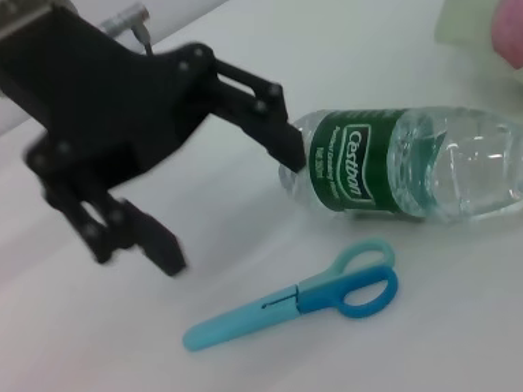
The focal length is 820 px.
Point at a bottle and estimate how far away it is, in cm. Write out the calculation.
Location: (429, 163)
Opposite edges: (438, 107), (438, 220)
Size in the image = 220 - 107 = 113 px
Actual size ≈ 6.0 cm
Distance from the camera = focal length * actual size / size in the image = 820 * 6.0 / 113 = 43.5 cm
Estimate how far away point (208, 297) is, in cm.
47.8
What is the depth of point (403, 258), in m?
0.439
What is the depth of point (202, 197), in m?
0.573
